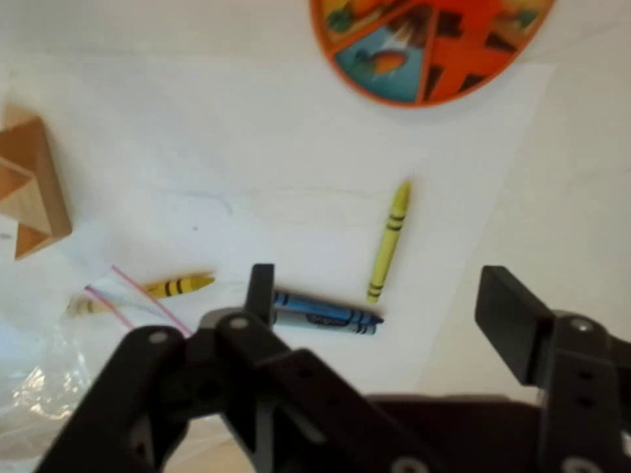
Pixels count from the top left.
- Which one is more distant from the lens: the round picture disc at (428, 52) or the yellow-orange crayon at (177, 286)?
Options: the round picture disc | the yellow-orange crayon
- the yellow-orange crayon
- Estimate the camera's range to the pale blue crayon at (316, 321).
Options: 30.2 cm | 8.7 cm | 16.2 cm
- 30.2 cm
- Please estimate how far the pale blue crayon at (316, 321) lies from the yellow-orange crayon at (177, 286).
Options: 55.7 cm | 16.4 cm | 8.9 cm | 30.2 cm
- 8.9 cm
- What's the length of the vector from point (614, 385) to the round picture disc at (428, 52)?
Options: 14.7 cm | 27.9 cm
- 14.7 cm
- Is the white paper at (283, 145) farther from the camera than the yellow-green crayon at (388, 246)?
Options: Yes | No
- No
